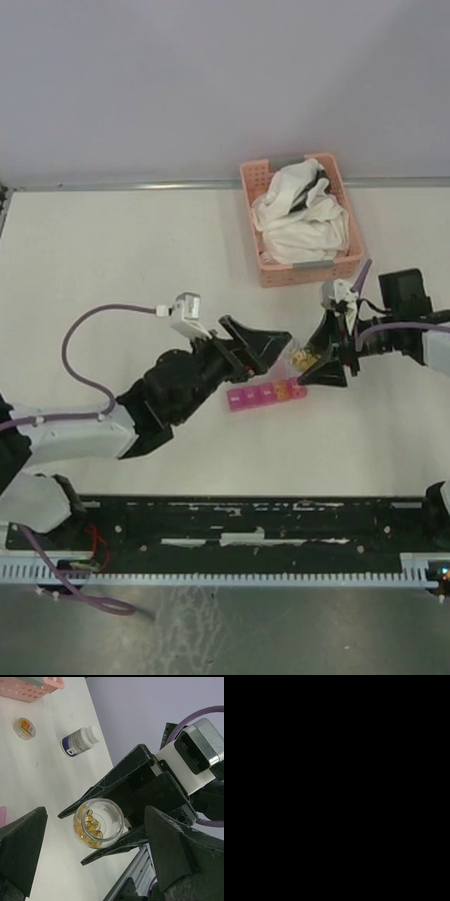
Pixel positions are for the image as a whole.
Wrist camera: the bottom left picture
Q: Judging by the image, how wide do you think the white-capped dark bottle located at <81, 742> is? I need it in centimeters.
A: Roughly 4.9 centimeters.
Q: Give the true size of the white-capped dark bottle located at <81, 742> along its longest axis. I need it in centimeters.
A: 9.2 centimeters, roughly.
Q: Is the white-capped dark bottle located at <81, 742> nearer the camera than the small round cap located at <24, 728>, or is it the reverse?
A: The small round cap is nearer.
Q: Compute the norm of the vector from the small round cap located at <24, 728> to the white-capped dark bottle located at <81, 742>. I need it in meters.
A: Close to 0.124 meters.
